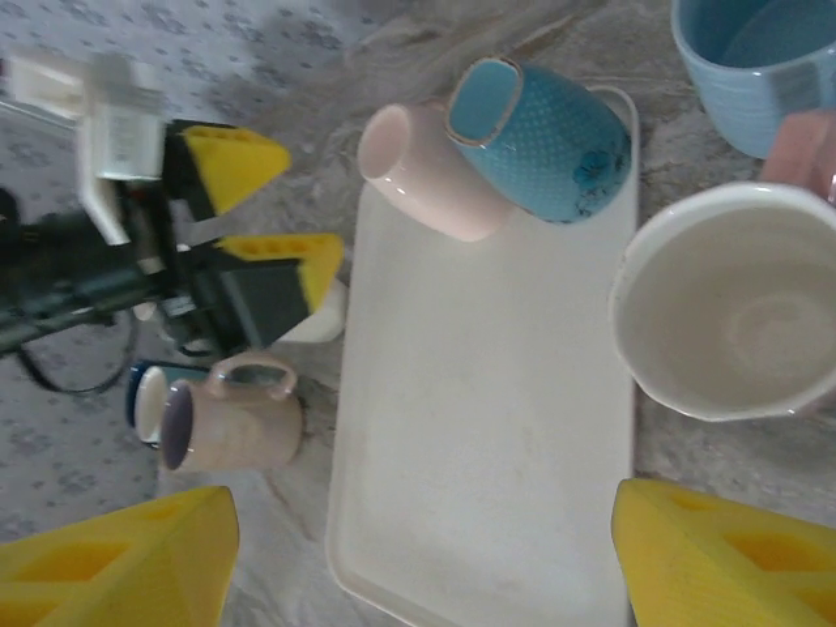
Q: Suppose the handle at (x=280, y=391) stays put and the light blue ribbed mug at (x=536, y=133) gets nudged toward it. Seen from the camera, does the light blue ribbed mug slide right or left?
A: left
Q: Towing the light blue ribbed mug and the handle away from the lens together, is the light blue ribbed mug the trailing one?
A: yes
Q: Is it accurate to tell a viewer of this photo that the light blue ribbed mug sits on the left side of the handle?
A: no
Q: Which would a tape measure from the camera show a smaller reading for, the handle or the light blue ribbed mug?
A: the light blue ribbed mug
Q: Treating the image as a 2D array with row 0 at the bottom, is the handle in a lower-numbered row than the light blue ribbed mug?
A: yes
